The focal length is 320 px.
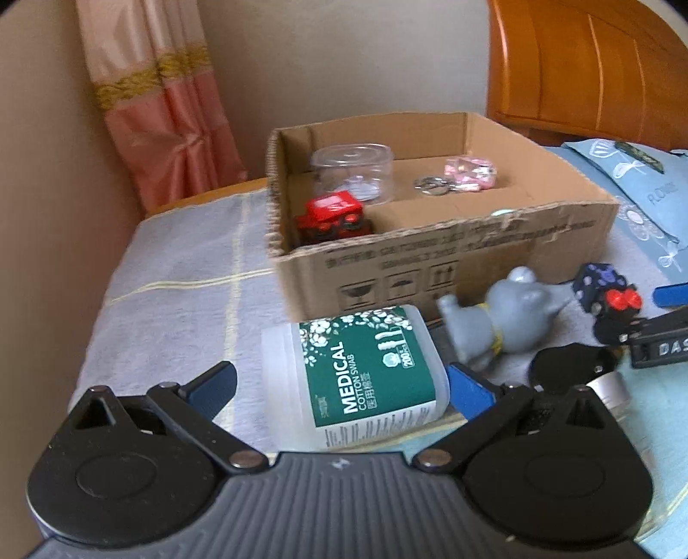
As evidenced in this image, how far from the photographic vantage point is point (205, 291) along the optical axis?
0.24 meters

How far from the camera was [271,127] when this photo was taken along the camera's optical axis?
81.1cm

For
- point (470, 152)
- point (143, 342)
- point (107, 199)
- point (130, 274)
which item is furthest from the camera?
point (107, 199)

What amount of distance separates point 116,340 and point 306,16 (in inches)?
33.12

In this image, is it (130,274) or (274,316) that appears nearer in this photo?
(274,316)

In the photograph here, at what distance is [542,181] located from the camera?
0.833ft

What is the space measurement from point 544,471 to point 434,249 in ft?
0.41

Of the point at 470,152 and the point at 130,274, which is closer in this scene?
the point at 130,274

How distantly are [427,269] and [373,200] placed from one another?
0.14m

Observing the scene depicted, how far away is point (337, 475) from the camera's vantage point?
54 millimetres

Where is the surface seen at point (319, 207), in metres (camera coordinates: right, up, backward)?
(-0.015, 0.059, -0.230)

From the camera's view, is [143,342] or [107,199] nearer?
[143,342]

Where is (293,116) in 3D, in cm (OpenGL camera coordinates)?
(-12.9, 48.1, -79.7)

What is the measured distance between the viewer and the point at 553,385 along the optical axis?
0.15m

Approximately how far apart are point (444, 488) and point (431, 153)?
40.0 cm

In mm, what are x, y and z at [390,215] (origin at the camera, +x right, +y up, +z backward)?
(43, 63, -268)

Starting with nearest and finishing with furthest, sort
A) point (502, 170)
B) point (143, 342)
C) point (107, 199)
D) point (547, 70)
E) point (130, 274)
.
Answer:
point (143, 342)
point (130, 274)
point (502, 170)
point (107, 199)
point (547, 70)

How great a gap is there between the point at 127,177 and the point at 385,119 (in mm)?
565

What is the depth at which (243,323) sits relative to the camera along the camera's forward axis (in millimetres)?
220

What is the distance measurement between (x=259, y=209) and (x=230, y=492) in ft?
1.02

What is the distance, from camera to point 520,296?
152mm

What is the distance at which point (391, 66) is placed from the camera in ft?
2.35

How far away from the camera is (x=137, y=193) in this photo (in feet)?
1.98
